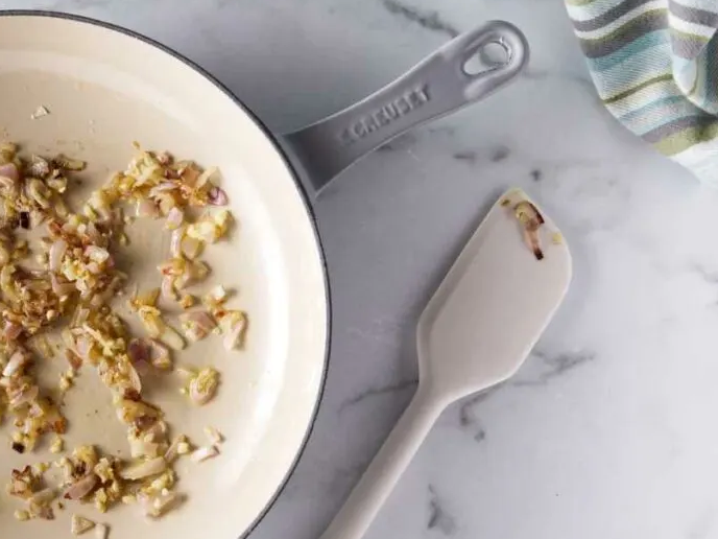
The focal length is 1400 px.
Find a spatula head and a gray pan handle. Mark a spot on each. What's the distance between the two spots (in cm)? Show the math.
Spatula head: pixel (494, 299), depth ≈ 62.4 cm
Gray pan handle: pixel (407, 102), depth ≈ 58.0 cm
Offset across the image ≈ 9.3 cm
Depth offset = 62.4 - 58.0 = 4.4 cm
Straight-line distance = sqrt(offset across the image^2 + depth offset^2) = sqrt(9.3^2 + 4.4^2) = 10.3 cm
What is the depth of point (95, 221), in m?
0.628
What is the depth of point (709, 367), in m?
0.652
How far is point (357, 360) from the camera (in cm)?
64.1
